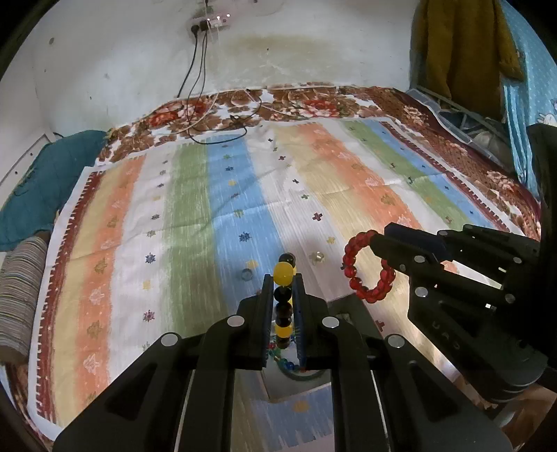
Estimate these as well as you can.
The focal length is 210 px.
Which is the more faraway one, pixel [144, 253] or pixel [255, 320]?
Pixel [144, 253]
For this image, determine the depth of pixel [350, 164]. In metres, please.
Approximately 0.547 m
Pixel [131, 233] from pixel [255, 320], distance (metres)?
Approximately 0.434 m
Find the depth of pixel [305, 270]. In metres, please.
Approximately 0.338 m
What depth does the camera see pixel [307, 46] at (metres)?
Approximately 0.736 m
